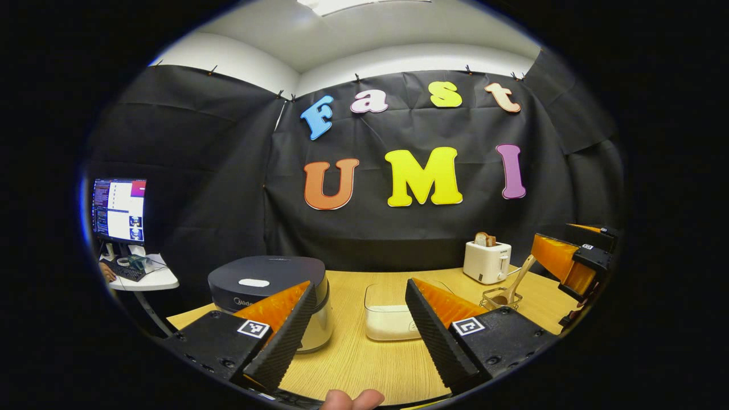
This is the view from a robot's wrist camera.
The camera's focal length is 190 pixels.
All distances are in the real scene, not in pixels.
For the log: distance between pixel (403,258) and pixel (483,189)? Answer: 48.4 cm
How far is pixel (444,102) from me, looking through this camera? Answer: 68.4 cm
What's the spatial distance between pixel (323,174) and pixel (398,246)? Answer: 53.8 cm
